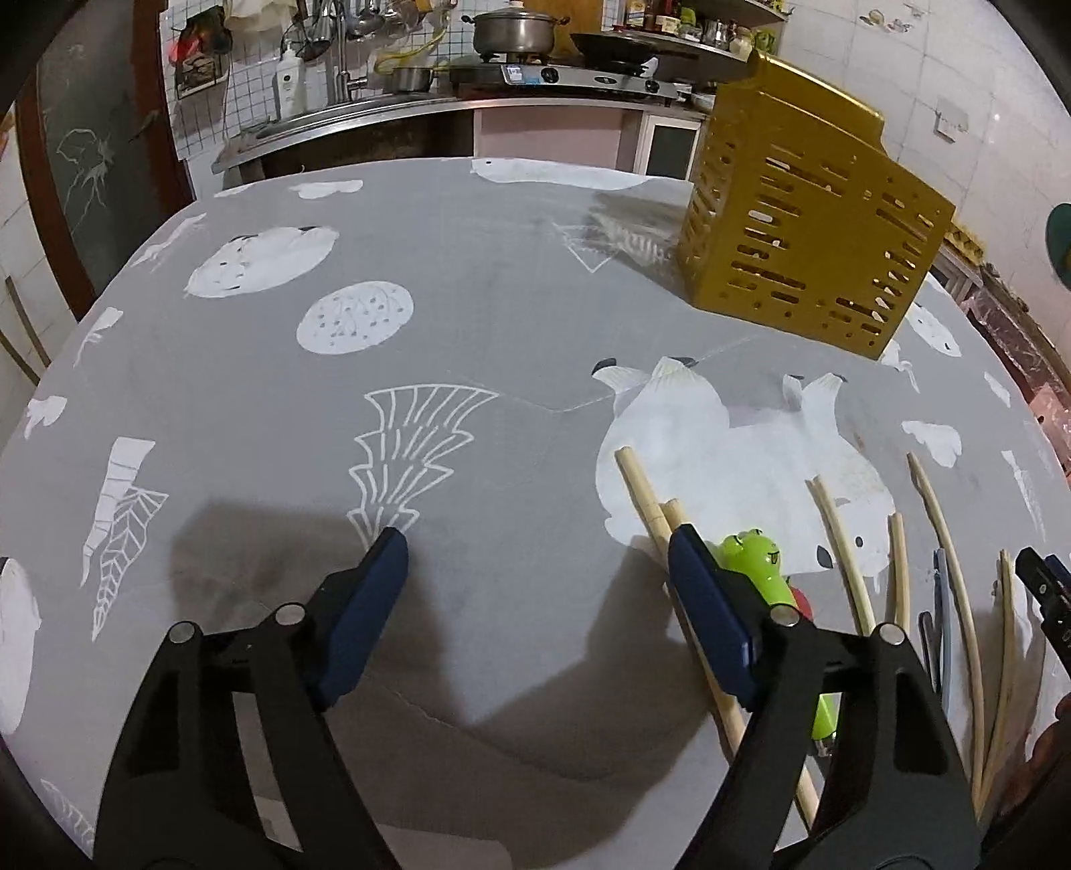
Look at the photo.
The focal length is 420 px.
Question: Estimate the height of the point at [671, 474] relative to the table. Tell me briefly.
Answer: Its height is 0.0 cm.

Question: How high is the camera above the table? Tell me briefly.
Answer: The camera is at 12.1 cm.

